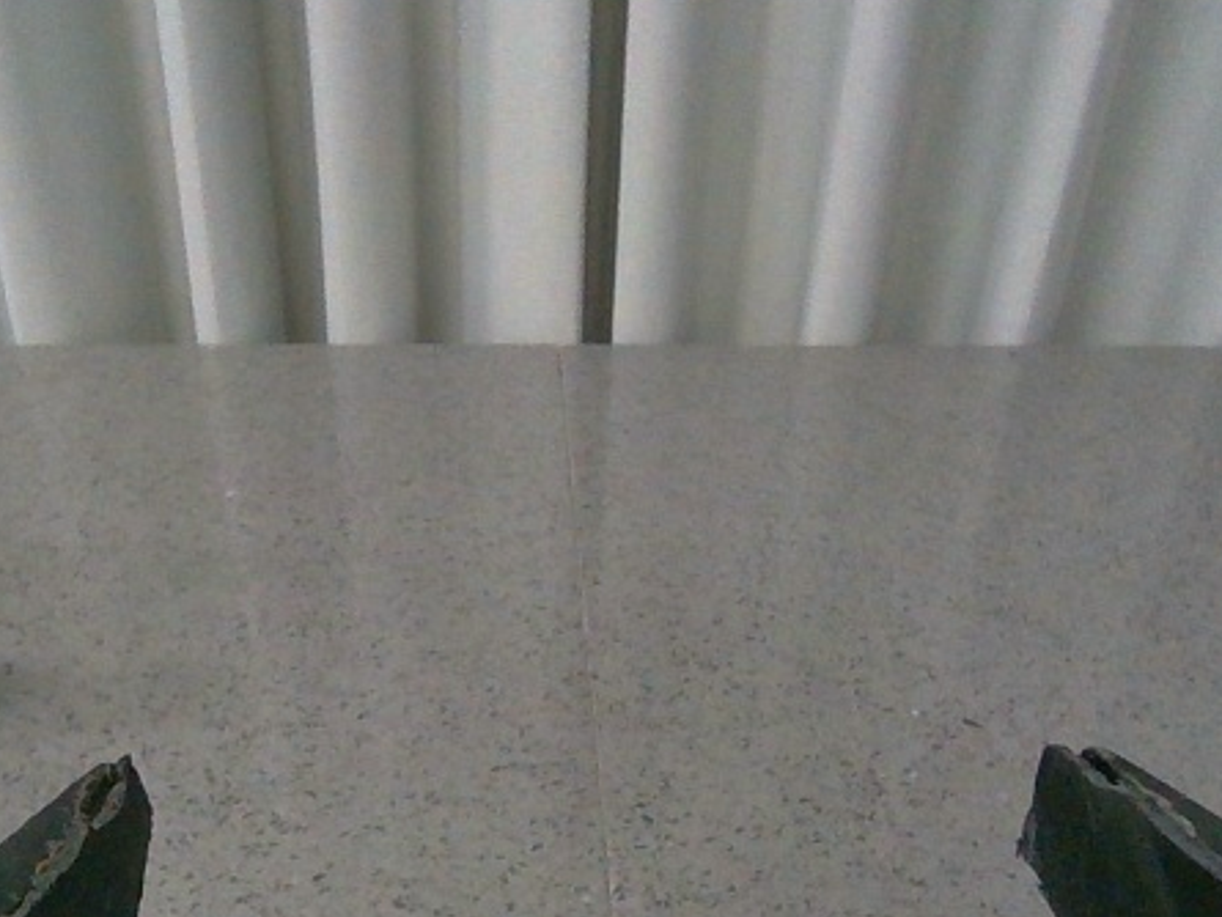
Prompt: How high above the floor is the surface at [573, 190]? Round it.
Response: 9 cm

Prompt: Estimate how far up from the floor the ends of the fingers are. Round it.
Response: 16 cm

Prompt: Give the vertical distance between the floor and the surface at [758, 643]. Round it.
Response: 0 cm

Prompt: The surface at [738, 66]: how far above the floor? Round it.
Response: 15 cm

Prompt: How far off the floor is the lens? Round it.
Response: 23 cm

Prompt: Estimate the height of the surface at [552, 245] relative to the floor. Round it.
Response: 5 cm

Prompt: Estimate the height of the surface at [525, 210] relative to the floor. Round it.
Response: 7 cm

